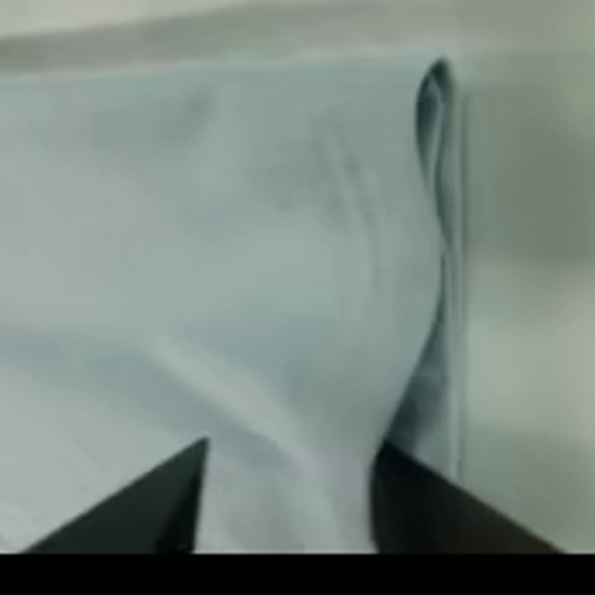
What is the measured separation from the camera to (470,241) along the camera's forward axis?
0.177 meters

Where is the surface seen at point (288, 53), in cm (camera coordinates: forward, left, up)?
(18.4, 0.2, 5.7)

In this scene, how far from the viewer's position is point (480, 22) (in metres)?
0.162

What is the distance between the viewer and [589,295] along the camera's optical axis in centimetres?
17.1

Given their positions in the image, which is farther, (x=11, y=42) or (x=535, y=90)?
(x=11, y=42)

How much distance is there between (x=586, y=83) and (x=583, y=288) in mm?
43

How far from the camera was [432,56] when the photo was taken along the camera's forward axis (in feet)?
0.551

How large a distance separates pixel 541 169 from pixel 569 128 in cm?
1.0

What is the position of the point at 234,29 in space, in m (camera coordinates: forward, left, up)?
(0.191, 0.015, 0.065)

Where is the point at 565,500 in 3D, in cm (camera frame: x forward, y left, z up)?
(19.2, -6.6, -5.0)

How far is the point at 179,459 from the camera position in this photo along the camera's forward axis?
0.177 meters

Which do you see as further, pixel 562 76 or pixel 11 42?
pixel 11 42

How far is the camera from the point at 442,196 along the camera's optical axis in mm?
176

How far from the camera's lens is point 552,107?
0.527ft

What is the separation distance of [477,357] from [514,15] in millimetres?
77

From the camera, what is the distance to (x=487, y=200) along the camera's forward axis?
0.565 feet

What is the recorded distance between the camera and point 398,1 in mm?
169

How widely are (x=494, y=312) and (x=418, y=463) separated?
39 millimetres

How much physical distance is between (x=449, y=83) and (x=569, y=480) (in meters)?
0.098

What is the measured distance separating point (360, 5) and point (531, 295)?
7.5 centimetres
